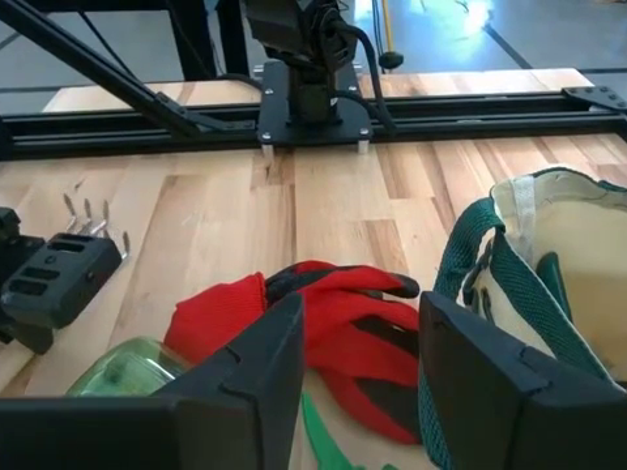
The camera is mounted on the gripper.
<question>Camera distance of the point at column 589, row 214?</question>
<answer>20.9cm</answer>
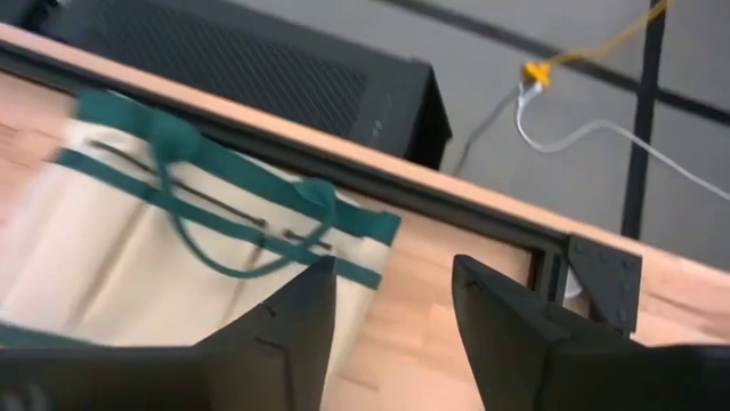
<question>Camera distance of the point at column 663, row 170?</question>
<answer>130.6cm</answer>
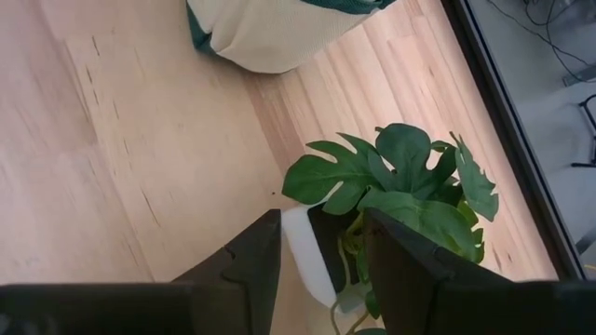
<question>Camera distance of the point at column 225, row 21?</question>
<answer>19.2cm</answer>
